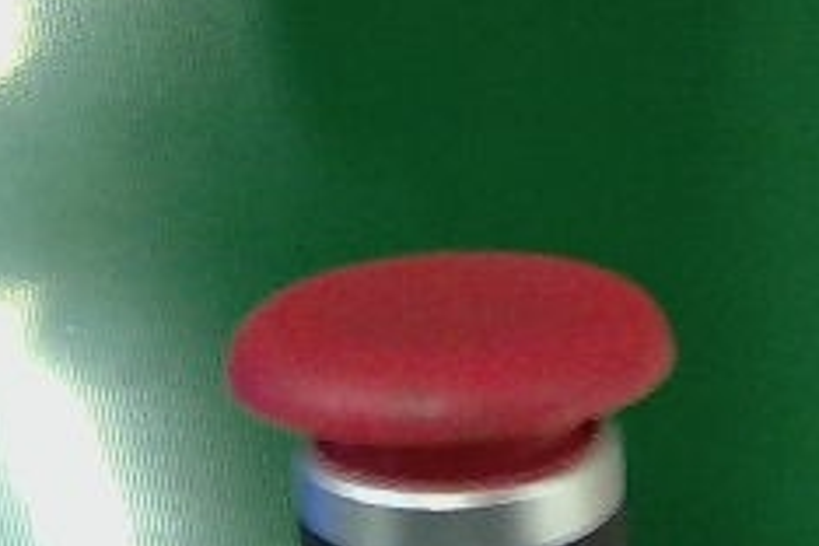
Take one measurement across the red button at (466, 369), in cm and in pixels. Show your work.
Actual size ≈ 4.3 cm
Opposite edges: (229, 369), (670, 369)
Size in the image = 670 - 229 = 441 px
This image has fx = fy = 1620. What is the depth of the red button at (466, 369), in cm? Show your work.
Distance = focal length × actual size / size in the image = 1620 × 4.3 / 441 = 15.8 cm
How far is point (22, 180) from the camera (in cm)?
24.5
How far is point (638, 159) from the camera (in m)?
0.246
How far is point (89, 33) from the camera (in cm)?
24.1
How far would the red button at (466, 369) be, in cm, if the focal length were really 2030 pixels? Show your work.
Distance = focal length × actual size / size in the image = 2030 × 4.3 / 441 = 19.8 cm
